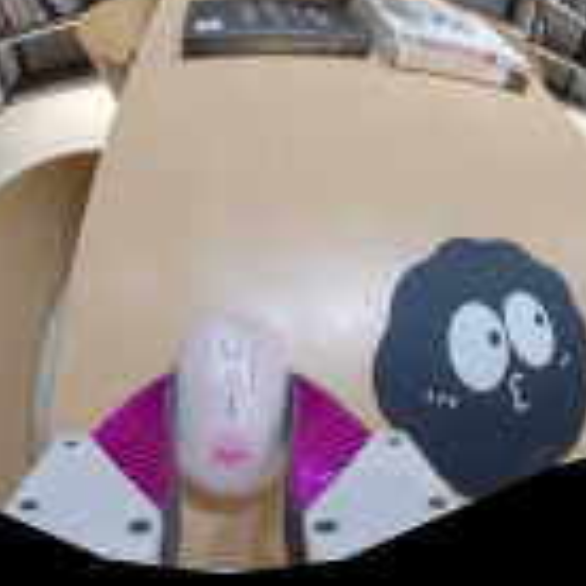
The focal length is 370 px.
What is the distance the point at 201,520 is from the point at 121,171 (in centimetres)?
27.2

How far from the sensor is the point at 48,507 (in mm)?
62

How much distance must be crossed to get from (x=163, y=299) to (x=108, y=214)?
0.297ft

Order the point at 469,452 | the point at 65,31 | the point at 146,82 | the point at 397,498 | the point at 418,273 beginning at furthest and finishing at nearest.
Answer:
the point at 65,31 → the point at 146,82 → the point at 418,273 → the point at 469,452 → the point at 397,498

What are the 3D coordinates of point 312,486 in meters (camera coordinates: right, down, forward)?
(0.007, 0.051, 0.088)

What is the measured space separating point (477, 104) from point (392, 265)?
1.030 feet

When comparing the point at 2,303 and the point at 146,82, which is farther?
the point at 146,82

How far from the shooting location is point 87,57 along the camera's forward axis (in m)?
1.69

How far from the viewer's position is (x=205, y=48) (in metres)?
0.37

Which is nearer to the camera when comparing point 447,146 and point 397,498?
point 397,498

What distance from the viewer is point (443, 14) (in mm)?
455

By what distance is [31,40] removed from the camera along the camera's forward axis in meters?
1.44

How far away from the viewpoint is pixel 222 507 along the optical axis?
0.18 m

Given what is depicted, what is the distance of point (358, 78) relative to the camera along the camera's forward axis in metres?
0.39

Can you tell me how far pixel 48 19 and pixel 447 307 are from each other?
7.206 feet

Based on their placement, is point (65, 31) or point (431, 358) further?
point (65, 31)

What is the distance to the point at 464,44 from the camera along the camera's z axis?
0.39 m

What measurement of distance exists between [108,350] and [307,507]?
0.17 metres

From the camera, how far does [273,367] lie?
6.07 inches

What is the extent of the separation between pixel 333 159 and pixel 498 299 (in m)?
0.18

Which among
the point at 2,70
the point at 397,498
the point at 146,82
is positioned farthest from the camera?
the point at 2,70

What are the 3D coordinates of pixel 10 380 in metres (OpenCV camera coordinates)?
(-0.289, 0.107, 0.302)

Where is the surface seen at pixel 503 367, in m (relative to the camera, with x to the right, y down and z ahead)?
(0.151, 0.057, 0.228)
